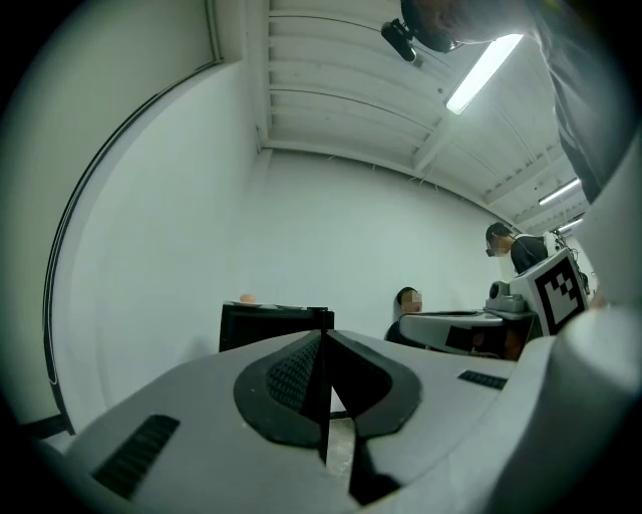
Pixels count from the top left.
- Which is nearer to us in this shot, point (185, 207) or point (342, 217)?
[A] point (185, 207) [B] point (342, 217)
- A
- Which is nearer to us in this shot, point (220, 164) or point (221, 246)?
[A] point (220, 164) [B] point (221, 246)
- A
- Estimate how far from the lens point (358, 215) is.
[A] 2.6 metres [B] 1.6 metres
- B
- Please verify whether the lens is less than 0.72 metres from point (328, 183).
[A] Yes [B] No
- B
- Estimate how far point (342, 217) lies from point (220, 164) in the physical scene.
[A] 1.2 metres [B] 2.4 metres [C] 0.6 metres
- A
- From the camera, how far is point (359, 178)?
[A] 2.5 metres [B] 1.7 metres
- B
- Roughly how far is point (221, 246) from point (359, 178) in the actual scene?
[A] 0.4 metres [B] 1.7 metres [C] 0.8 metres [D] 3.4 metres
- B
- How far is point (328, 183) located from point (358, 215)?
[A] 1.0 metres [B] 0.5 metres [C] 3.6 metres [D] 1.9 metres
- B
